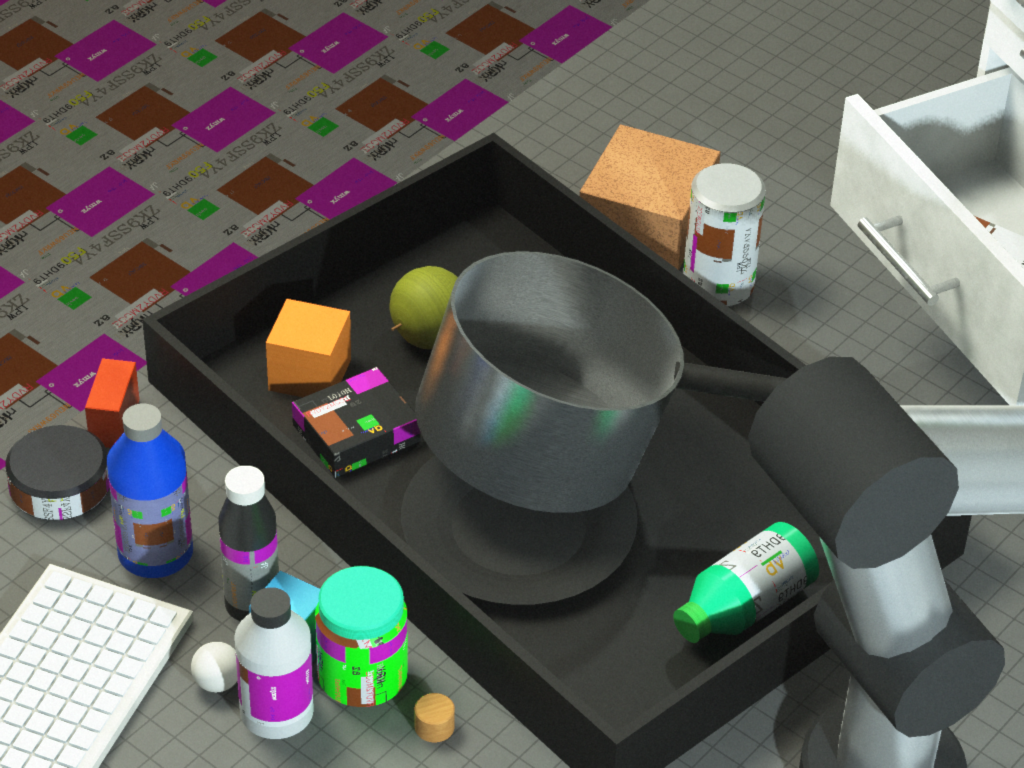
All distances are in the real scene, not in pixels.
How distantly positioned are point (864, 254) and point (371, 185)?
1.11 metres

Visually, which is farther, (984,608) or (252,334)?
(252,334)

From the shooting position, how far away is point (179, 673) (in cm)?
210.4

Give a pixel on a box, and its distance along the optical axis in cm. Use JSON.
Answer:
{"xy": [111, 399], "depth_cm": 225.5}

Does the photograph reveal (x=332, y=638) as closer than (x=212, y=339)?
Yes

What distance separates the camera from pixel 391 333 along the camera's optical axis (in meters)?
2.39

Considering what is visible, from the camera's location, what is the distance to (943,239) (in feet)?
7.06

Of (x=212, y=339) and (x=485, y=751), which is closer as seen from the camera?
(x=485, y=751)

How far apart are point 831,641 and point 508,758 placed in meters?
0.28

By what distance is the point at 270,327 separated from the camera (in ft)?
7.83

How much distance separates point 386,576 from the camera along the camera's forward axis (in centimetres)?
205.4

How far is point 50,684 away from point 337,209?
143.7cm

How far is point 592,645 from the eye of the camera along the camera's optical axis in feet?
6.99

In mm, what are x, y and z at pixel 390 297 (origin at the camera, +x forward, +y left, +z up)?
(2420, 111, 79)

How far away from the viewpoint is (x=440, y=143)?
353.0 centimetres

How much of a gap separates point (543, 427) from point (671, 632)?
0.653 ft

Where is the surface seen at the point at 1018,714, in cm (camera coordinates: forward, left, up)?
(209.6, -39.9, -26.0)

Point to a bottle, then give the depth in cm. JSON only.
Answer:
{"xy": [149, 496], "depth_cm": 210.8}

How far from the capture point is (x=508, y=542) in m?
2.20
